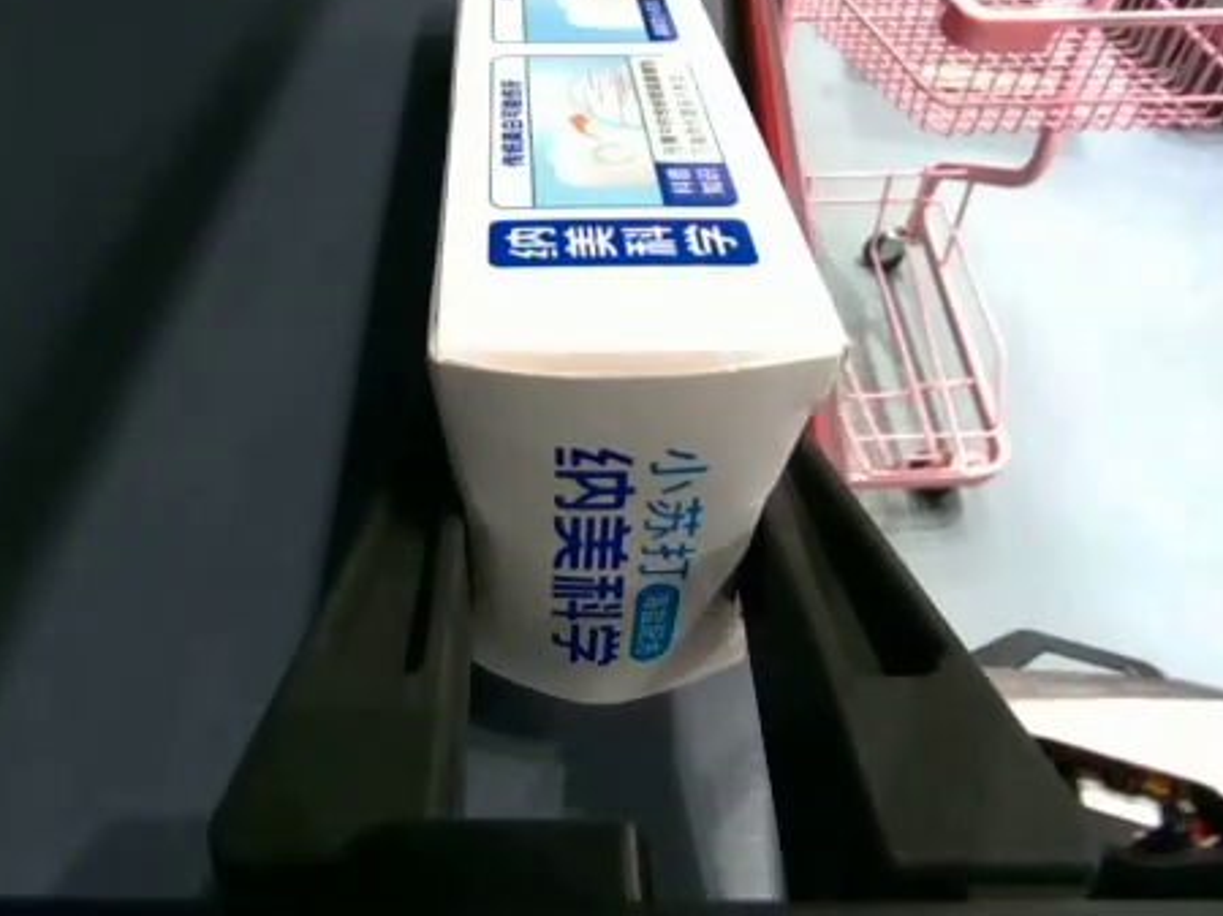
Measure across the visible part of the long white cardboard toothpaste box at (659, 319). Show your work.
Real span ≈ 3.8 cm
Edges: (433, 319), (835, 319)
Span in pixels = 835 − 433 = 402 px
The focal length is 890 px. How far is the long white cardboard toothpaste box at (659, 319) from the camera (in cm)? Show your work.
Depth = focal length × real span / span in pixels = 890 × 3.8 / 402 = 8.4 cm
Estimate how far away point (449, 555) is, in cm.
9.1
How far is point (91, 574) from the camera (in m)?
0.164
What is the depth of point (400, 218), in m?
0.233
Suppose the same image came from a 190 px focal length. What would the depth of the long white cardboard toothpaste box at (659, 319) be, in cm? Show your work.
Depth = focal length × real span / span in pixels = 190 × 3.8 / 402 = 1.8 cm
